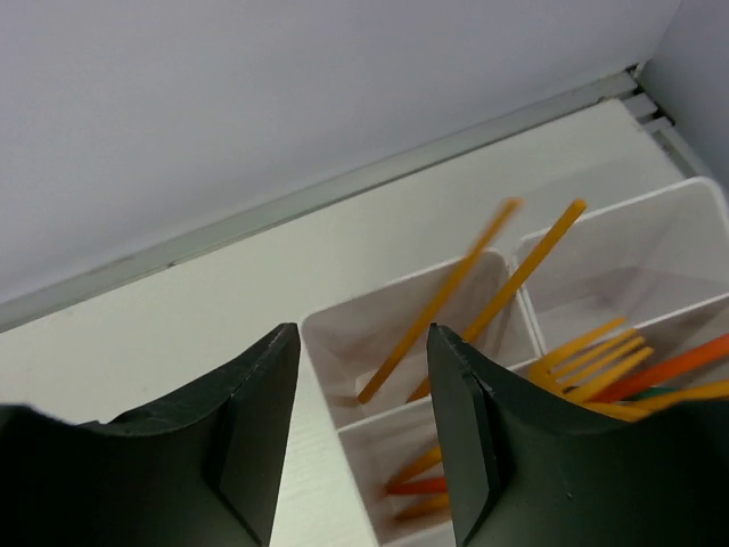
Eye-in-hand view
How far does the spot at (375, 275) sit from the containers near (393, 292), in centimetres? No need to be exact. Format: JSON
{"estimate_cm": 14}

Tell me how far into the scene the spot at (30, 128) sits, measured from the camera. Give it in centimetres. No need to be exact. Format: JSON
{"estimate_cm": 26}

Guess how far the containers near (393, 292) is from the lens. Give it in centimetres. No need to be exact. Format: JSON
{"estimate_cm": 20}

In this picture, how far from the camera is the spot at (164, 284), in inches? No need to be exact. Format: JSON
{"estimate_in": 14}

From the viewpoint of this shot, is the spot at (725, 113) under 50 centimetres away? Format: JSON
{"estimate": true}

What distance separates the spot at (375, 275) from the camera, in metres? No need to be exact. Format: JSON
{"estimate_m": 0.34}

